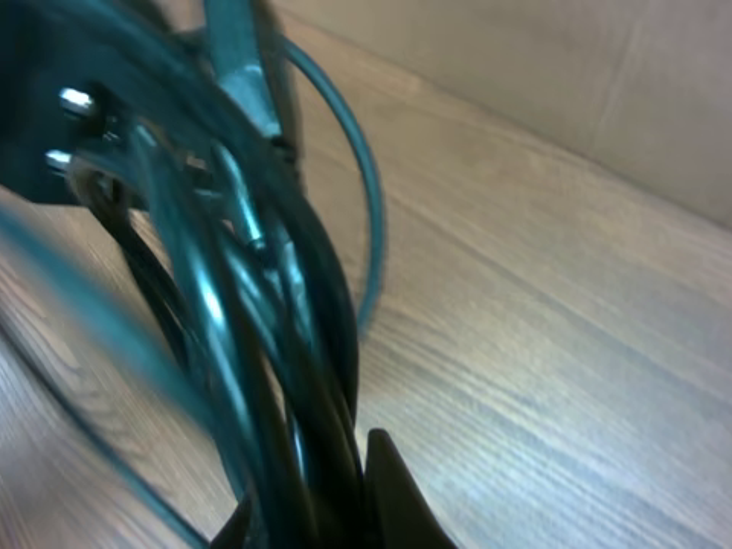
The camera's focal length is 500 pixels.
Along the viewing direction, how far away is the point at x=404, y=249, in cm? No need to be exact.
About 53 cm.

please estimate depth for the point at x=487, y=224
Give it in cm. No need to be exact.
About 53 cm.

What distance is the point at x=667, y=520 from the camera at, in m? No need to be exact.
About 0.39 m.

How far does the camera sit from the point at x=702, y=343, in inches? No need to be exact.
About 17 in.

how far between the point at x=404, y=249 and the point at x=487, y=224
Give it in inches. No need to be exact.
About 4 in.

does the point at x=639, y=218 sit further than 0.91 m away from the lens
No.

